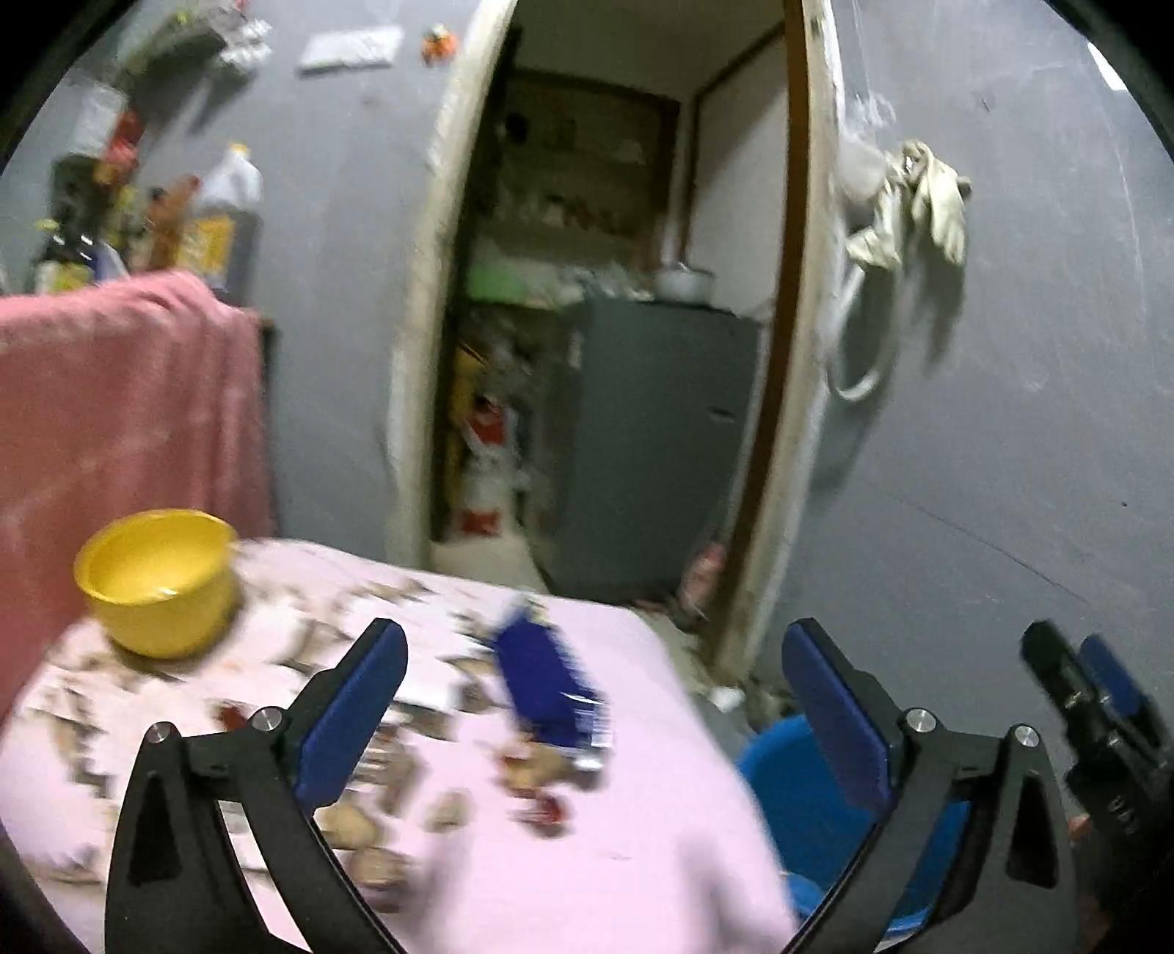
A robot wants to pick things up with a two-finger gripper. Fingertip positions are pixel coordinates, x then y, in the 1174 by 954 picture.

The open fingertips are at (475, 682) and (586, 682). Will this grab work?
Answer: Yes

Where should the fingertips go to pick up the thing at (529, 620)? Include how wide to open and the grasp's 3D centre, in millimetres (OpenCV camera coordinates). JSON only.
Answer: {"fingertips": [[469, 693], [593, 682]], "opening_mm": 73, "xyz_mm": [-32, 111, 240]}

